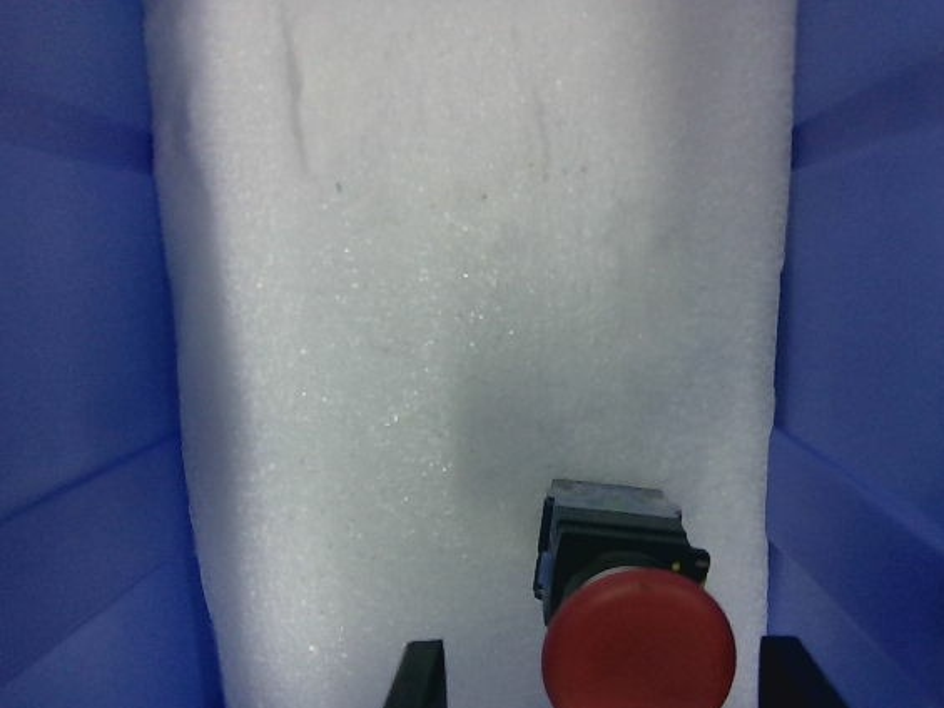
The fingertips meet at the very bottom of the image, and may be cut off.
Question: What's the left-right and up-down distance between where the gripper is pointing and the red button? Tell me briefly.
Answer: Roughly 0.007 m right and 0.013 m up.

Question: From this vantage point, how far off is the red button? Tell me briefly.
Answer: 0.147 m from the camera.

